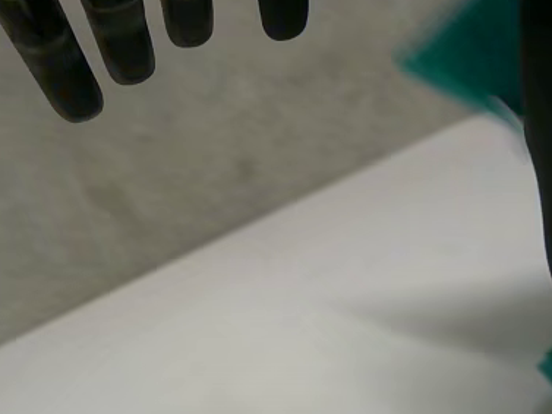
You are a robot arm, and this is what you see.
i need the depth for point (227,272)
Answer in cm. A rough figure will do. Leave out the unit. 63
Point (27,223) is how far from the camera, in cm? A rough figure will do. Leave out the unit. 64
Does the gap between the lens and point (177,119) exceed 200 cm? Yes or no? No.
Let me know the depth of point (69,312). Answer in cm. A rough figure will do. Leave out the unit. 67
